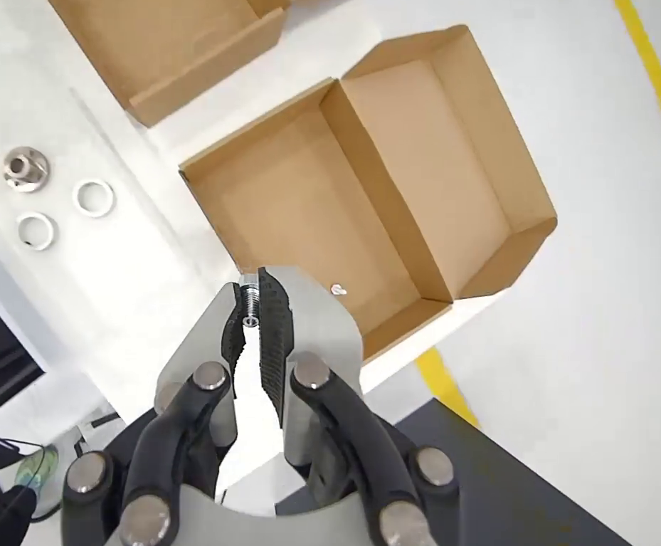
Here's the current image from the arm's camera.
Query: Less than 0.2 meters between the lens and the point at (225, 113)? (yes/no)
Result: no
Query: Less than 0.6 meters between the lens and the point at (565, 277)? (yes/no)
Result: no
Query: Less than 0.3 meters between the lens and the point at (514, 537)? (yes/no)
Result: no
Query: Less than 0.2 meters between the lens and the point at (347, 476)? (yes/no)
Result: yes
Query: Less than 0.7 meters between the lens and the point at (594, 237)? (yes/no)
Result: no
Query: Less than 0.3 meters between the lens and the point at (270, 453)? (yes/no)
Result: no
